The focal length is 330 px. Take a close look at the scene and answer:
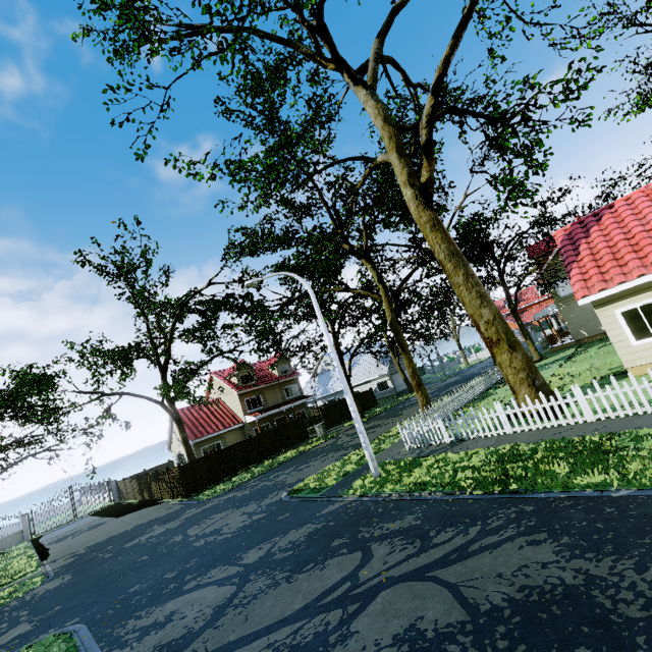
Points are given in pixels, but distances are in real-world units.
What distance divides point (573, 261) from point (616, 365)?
535 centimetres

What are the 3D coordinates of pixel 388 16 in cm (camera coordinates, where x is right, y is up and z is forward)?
(317, 1562, 1647)

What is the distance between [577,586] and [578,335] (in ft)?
94.8

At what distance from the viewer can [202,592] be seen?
786cm

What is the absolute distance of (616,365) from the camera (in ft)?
48.0

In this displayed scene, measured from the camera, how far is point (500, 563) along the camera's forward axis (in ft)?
17.0

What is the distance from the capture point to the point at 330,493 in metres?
11.9

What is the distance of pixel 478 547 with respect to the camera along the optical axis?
5801 millimetres

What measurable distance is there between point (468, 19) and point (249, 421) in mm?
31183

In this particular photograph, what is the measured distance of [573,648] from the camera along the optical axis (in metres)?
3.51

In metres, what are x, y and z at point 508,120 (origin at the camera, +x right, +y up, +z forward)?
(9.17, 10.29, 16.34)

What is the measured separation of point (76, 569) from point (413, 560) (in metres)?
15.9

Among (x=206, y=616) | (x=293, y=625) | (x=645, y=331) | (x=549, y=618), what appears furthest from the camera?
(x=645, y=331)

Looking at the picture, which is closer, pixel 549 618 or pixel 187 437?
pixel 549 618

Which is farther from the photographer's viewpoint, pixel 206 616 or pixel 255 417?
pixel 255 417

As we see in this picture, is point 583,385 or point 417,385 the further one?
point 417,385

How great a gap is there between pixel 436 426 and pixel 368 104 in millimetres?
14439

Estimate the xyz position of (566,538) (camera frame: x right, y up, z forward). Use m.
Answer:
(3.86, -3.41, 5.23)

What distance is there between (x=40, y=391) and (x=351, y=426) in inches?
866

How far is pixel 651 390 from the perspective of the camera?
848cm

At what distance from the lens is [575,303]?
26.9 metres

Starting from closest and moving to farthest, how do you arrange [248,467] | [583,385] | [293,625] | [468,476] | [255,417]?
[293,625]
[468,476]
[583,385]
[248,467]
[255,417]

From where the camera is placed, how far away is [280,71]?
17.5m
